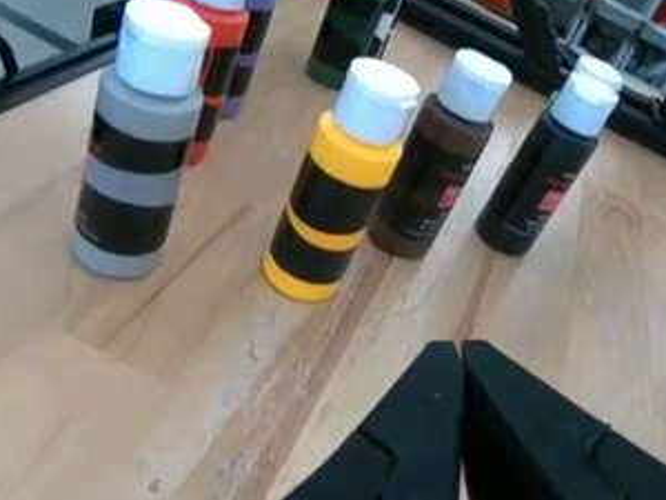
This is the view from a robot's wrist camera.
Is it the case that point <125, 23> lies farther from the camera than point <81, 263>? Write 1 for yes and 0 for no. 0
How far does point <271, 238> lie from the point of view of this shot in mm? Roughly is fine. 301
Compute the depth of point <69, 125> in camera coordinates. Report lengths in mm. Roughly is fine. 338
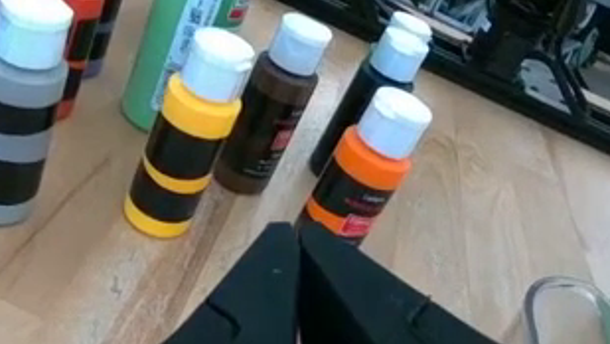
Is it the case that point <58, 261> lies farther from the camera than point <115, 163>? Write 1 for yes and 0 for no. 0
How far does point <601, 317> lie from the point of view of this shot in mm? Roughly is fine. 412
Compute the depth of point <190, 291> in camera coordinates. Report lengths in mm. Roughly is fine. 282
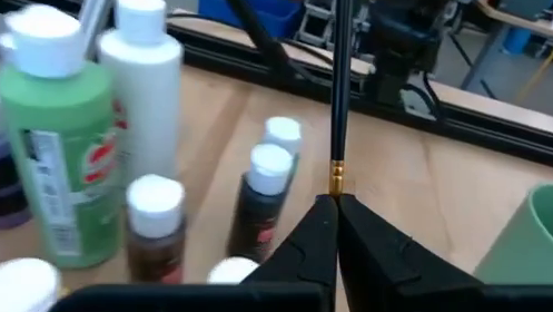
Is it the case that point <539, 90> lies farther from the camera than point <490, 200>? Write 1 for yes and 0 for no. 1
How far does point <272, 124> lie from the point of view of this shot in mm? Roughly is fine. 254
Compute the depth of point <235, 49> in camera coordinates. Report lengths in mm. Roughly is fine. 505
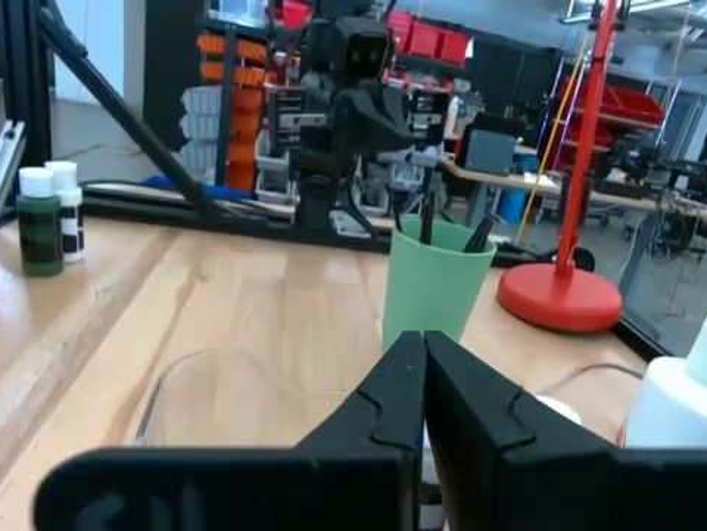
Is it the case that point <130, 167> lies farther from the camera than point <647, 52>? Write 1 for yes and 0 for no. 0
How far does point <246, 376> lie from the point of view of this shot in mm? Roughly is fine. 371
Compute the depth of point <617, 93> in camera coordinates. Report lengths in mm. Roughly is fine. 3799
